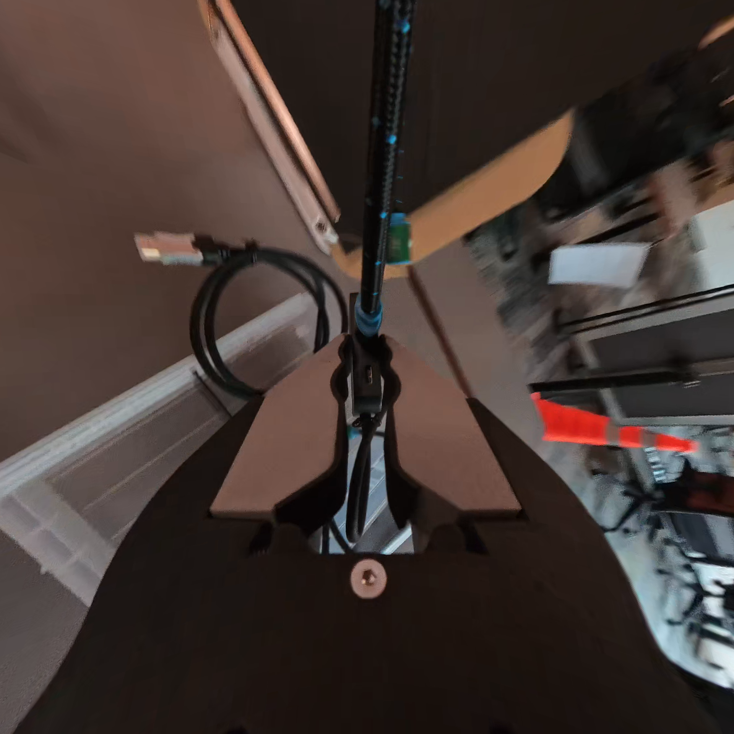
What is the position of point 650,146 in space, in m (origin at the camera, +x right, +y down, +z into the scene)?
(1.104, -0.859, 1.201)

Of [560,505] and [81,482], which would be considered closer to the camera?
[560,505]

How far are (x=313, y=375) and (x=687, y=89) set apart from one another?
172.4 centimetres

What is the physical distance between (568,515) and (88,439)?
0.951ft

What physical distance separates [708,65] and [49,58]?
1.698m

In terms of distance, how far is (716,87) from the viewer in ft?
3.274

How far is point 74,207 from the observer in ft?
0.937

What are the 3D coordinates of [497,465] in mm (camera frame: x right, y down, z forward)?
(31, 24, 74)

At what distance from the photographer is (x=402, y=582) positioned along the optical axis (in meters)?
0.049

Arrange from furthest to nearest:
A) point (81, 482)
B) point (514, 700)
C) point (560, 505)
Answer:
point (81, 482) → point (560, 505) → point (514, 700)

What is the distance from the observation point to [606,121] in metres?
1.242

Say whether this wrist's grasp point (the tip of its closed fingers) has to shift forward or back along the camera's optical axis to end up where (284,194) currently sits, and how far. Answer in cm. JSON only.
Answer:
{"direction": "forward", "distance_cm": 24.8}

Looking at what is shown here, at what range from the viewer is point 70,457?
0.861 feet

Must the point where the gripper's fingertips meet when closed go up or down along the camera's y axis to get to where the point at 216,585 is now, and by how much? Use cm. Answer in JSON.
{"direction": "down", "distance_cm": 4.8}

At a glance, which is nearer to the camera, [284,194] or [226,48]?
[226,48]

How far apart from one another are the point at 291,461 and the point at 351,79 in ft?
1.115

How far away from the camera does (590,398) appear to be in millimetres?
2158

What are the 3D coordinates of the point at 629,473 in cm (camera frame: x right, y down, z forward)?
(204.3, 83.3, 240.0)

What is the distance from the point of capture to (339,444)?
0.254 ft

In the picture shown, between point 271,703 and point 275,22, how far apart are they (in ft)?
1.396

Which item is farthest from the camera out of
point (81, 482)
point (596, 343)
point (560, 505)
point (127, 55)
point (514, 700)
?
point (596, 343)

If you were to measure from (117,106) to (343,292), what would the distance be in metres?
0.297

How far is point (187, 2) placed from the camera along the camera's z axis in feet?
1.199

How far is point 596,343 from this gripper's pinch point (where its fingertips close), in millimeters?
689

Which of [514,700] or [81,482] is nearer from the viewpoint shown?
[514,700]

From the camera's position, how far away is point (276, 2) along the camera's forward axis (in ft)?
0.878

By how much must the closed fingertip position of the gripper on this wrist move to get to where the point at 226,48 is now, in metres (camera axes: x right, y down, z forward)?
(-0.128, -0.279, 0.130)
